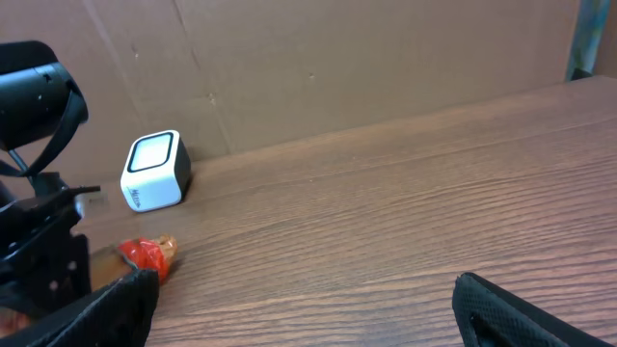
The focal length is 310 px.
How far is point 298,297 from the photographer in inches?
11.87

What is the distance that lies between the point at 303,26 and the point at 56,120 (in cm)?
41.5

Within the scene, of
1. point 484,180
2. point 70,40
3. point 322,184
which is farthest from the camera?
point 70,40

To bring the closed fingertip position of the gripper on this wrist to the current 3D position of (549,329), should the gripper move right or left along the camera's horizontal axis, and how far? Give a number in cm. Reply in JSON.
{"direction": "right", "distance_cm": 4.8}

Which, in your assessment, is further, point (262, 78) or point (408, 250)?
point (262, 78)

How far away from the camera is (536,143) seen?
446 mm

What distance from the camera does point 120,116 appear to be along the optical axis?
60.8 cm

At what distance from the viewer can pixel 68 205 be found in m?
0.26

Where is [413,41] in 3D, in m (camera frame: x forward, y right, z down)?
(0.559, 0.193, -0.234)

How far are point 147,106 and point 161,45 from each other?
0.394 ft

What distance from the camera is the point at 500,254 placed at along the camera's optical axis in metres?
0.29

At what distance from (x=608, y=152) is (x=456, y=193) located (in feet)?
0.67

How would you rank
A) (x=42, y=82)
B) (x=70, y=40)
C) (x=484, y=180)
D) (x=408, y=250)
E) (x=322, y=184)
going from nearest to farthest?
(x=42, y=82) < (x=408, y=250) < (x=484, y=180) < (x=322, y=184) < (x=70, y=40)

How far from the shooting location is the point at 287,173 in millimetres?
523

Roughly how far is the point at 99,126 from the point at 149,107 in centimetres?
11.5

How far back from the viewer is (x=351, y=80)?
0.59 meters

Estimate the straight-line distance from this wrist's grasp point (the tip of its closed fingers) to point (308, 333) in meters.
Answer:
0.20

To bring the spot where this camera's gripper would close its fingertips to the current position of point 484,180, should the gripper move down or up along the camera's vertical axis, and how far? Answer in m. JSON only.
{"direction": "up", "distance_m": 0.024}

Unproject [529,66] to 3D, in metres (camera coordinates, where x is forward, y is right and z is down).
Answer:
(0.589, 0.426, -0.200)

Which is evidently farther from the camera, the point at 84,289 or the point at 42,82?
the point at 84,289

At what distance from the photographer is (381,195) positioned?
41.6 centimetres

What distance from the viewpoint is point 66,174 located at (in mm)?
666

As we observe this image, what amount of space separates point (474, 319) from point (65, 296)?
0.29 meters

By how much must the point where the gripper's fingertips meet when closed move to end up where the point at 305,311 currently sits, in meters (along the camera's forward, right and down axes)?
(0.191, 0.000, 0.093)

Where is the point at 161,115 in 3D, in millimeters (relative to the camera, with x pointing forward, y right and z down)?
(609, -282, -112)

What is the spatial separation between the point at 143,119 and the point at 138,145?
92mm

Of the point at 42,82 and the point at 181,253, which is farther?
the point at 181,253
